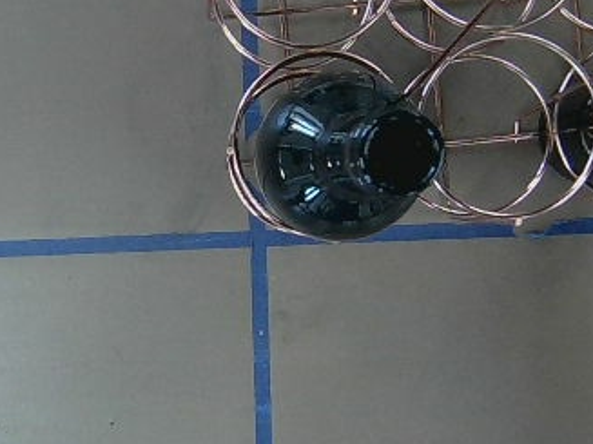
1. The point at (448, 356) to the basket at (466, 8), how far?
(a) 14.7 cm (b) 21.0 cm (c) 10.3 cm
b
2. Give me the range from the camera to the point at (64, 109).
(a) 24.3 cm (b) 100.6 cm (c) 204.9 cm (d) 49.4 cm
d
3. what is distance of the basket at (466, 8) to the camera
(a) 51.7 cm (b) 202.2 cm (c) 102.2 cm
a
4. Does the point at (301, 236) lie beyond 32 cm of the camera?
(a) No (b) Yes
b
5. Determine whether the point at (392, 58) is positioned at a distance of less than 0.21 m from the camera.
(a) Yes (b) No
b
